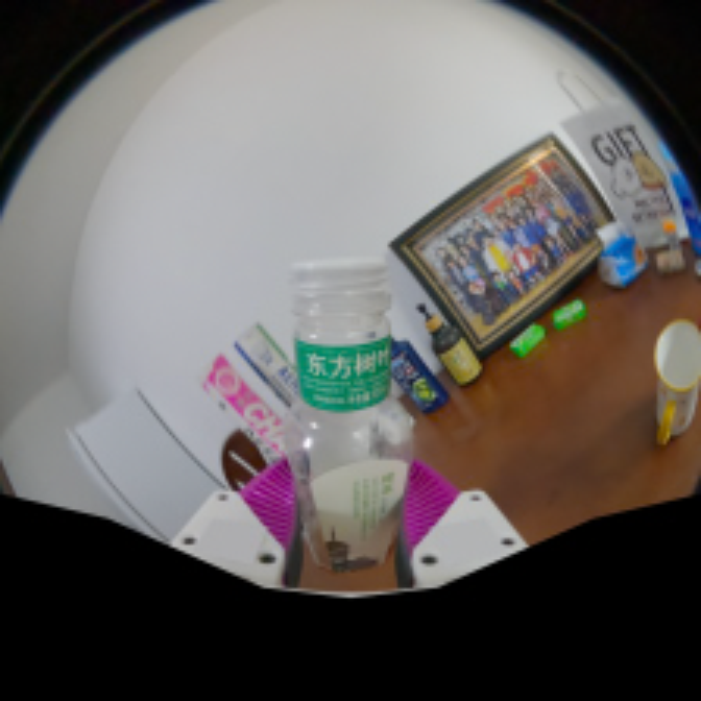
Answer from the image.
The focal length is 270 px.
Can you tell me which is farther away, the wooden table near 580,392 or the white wall near 220,189? Return JSON. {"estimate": "white wall"}
Tell me if the spot at 439,355 is nearer to the camera than 1000 millimetres. Return JSON. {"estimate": true}
Say which is nearer to the lens: the spot at 502,502 or the spot at 499,292. Return JSON. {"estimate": "spot at 502,502"}
What is the direct line distance between the wooden table near 580,392 and the spot at 499,292 (millimeters)? Return JSON. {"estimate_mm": 320}
